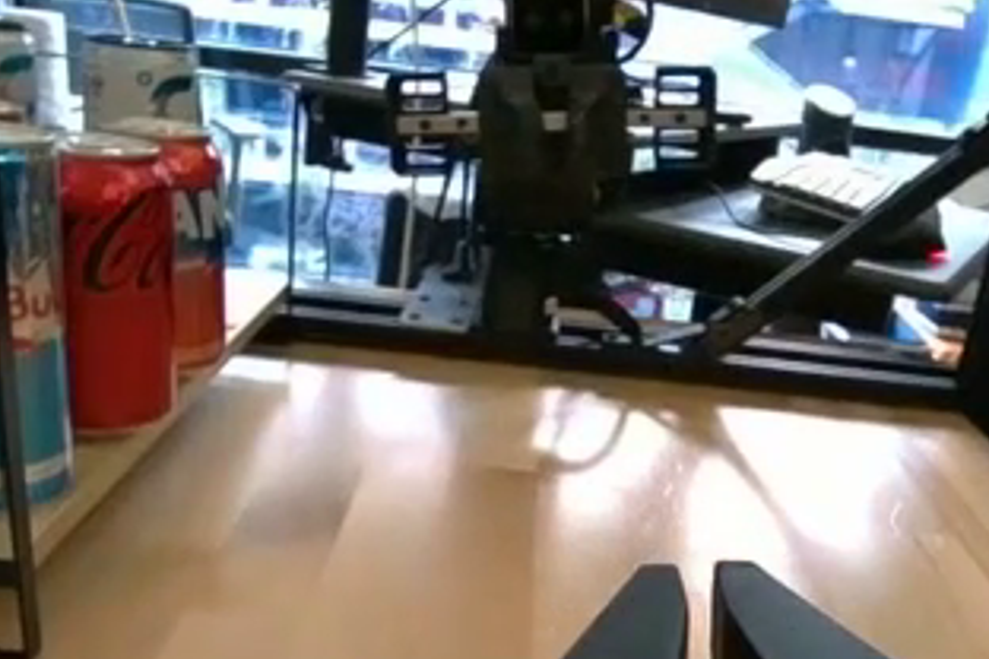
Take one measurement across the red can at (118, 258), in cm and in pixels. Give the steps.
Actual size ≈ 12.3 cm
Edge pixels: (114, 136), (125, 430)
Apparent size = sqrt((125 - 114)^2 + (430 - 136)^2) = 294 px
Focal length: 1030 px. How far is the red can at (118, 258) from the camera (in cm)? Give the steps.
Depth = focal length * actual size / apparent size = 1030 * 12.3 / 294 = 43.1 cm
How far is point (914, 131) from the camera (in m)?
3.717
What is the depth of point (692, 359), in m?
0.763
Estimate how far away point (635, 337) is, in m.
0.761
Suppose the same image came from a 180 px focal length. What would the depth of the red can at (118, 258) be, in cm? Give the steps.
Depth = focal length * actual size / apparent size = 180 * 12.3 / 294 = 7.5 cm
